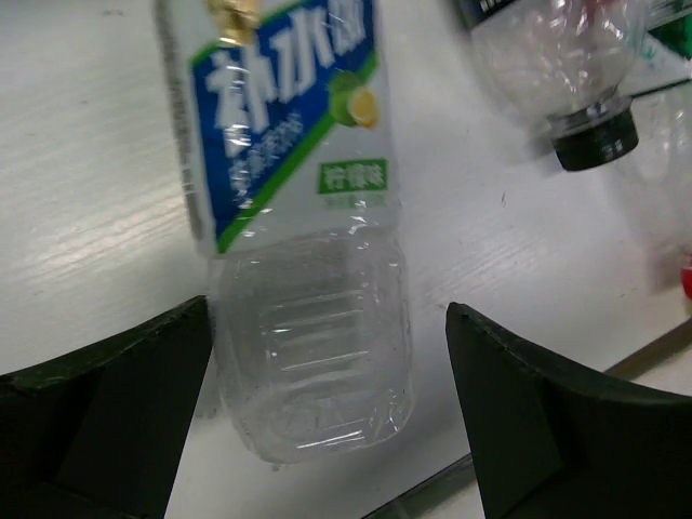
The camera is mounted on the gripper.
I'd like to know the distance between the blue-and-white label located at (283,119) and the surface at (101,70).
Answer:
8.8 centimeters
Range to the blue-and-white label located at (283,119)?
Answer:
12.0 centimeters
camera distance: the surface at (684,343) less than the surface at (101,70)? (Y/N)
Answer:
N
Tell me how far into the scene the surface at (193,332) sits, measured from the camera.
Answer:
13.1 centimeters
